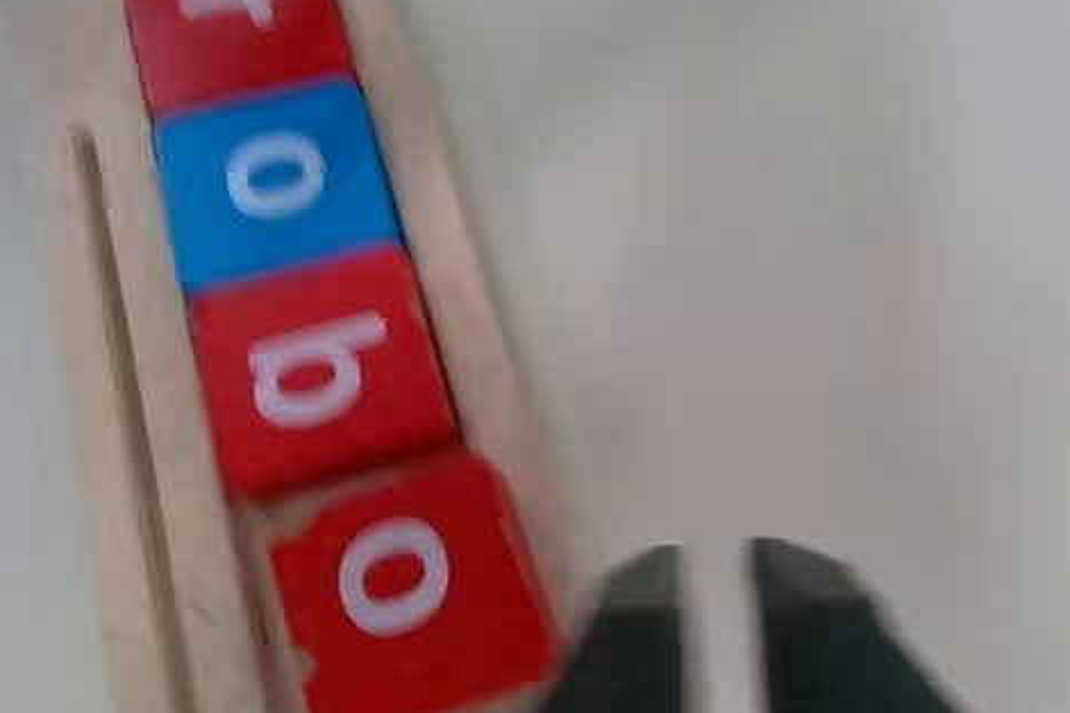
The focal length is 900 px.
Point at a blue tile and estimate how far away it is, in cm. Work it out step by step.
Pixel: (271, 180)
Edge pixels: (166, 209), (377, 156)
Span in pixels = sqrt((377 - 166)**2 + (209 - 156)**2) = 218 px
Physical span ~ 3.2 cm
Distance = focal length * physical span / span in pixels = 900 * 3.2 / 218 = 13.2 cm
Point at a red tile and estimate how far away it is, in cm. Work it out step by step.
Pixel: (323, 380)
Edge pixels: (207, 403), (430, 341)
Span in pixels = sqrt((430 - 207)**2 + (403 - 341)**2) = 231 px
Physical span ~ 3.2 cm
Distance = focal length * physical span / span in pixels = 900 * 3.2 / 231 = 12.5 cm
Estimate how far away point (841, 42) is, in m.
0.159
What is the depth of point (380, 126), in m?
0.141
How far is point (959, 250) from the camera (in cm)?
14.5
